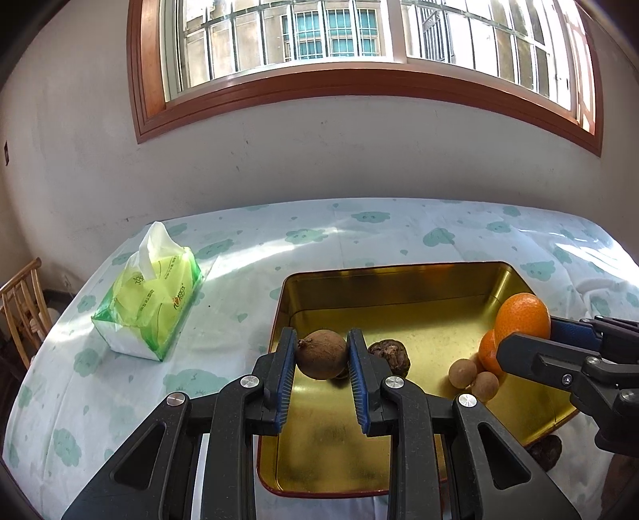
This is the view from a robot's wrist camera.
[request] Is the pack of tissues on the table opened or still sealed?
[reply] It is opened, with a white tissue sticking out of the top.
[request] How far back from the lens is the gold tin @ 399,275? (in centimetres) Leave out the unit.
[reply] 22
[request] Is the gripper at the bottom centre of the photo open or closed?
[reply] It is open, with a gap between its two blue-tipped fingers.
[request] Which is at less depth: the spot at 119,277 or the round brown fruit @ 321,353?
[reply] round brown fruit @ 321,353
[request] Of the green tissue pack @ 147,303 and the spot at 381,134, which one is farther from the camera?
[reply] spot at 381,134
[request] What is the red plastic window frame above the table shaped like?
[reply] The window frame is brown rather than red, looks like wood, and appears curved along the bottom.
